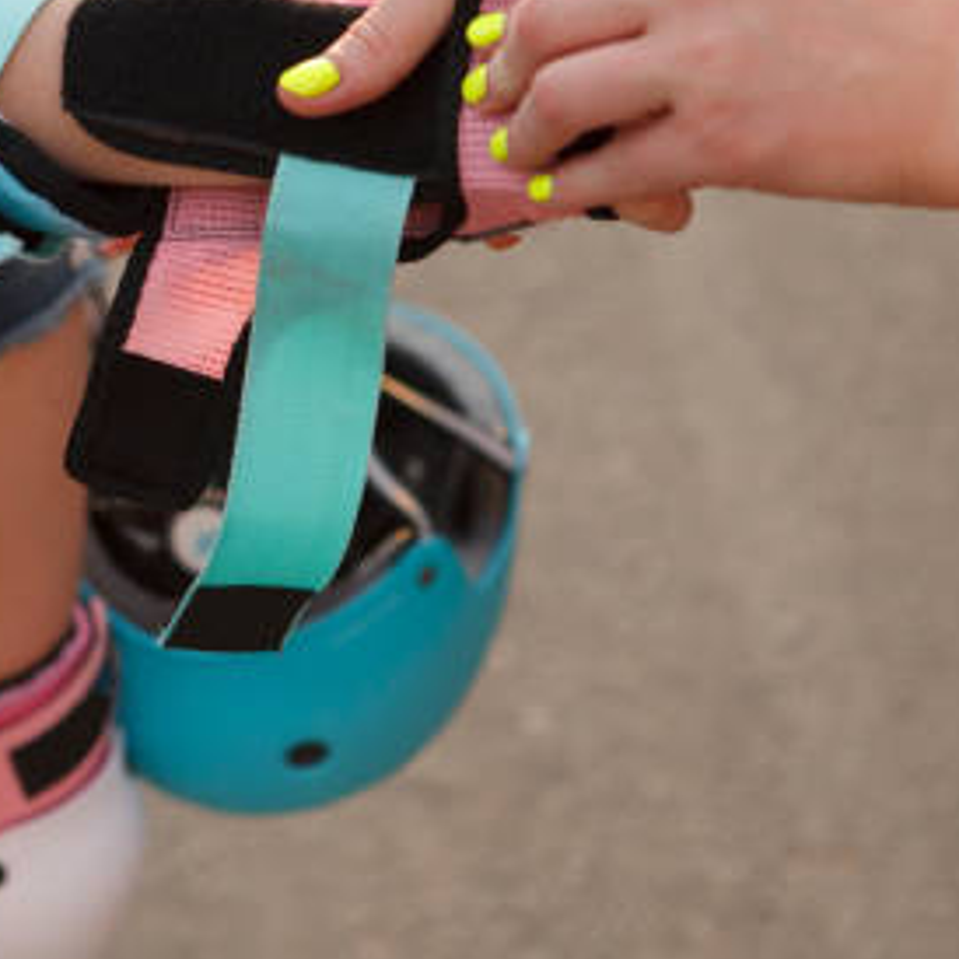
Which is further into the scene, the teal helmet or the black padding seen at column 236, row 64?
[1] the black padding [2] the teal helmet
-> [2] the teal helmet
